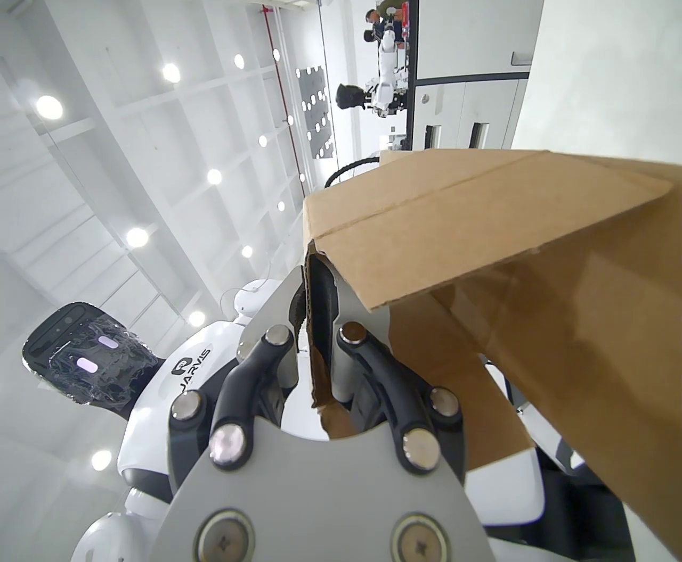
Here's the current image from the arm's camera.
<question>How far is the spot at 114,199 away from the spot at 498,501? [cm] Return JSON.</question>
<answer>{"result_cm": 445.9}</answer>
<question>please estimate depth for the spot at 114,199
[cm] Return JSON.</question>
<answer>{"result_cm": 330.7}</answer>
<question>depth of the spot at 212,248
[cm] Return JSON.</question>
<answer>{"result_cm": 460.6}</answer>
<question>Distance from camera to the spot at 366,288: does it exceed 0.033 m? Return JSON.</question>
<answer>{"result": true}</answer>
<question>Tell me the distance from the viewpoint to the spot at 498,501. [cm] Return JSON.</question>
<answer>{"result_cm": 29.6}</answer>
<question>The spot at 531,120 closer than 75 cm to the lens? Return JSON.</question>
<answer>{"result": true}</answer>
